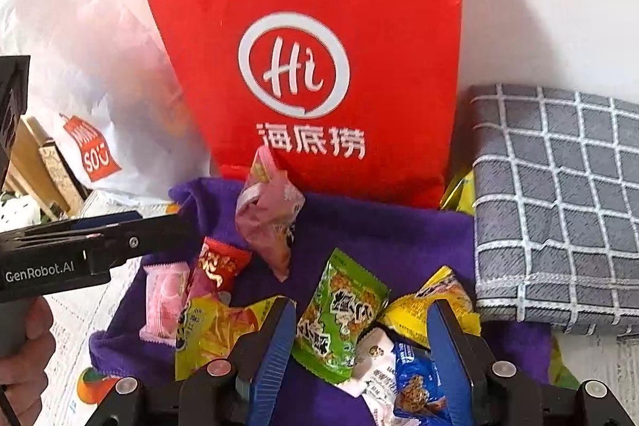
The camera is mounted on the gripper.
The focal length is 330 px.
How far is the pink crumpled snack packet @ (267, 208) from the green packet @ (342, 317) (cm)? No need to be exact. Just the number.
10
Compare the depth of the blue-and-white packet @ (407, 381) and the pink crumpled snack packet @ (267, 208); which is closer to the camera?
blue-and-white packet
How long is the green packet @ (342, 317) physically (cm)? No need to be exact. Just the number.
8
